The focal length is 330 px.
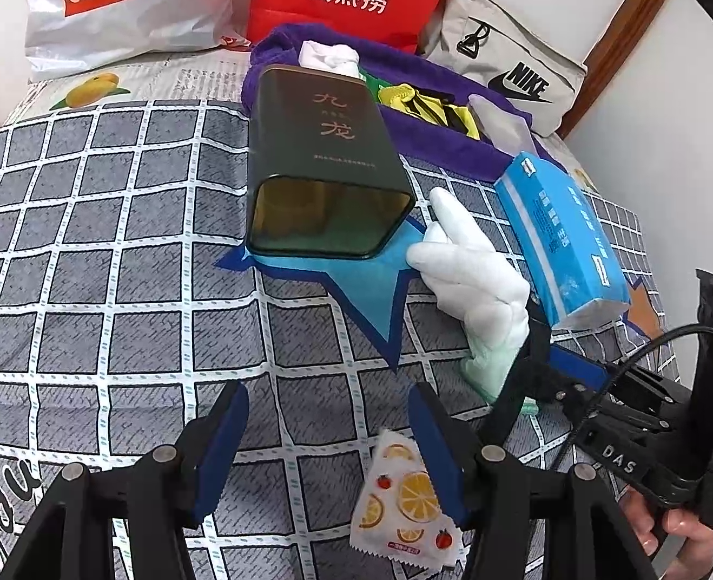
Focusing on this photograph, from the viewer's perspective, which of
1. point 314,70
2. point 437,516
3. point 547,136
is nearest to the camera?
point 437,516

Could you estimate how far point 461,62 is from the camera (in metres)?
0.380

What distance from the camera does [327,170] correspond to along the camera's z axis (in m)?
0.144

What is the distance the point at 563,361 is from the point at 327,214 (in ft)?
0.632

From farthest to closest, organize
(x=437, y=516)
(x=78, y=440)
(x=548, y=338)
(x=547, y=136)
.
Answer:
1. (x=547, y=136)
2. (x=548, y=338)
3. (x=437, y=516)
4. (x=78, y=440)

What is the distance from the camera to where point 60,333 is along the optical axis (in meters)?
0.117

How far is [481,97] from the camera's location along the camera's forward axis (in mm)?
341

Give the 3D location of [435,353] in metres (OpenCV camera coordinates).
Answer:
(0.046, 0.036, 0.186)

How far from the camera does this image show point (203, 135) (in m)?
0.197

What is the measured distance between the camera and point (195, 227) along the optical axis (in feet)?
0.557

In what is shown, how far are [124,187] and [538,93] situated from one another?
0.580m

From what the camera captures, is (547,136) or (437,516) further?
(547,136)

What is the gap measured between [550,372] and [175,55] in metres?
0.461

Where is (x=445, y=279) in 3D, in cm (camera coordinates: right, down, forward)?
(5.3, -0.7, 19.4)

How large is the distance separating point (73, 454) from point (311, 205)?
165 mm

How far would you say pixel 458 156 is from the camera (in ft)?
0.914

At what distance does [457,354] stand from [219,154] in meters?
0.203

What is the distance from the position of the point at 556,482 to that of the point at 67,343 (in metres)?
0.204

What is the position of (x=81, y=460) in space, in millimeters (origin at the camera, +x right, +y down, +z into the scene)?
(-120, 75, 94)

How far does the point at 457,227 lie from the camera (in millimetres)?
206

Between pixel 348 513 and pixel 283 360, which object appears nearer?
pixel 348 513

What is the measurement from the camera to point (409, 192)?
16.0 cm

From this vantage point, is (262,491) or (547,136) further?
(547,136)
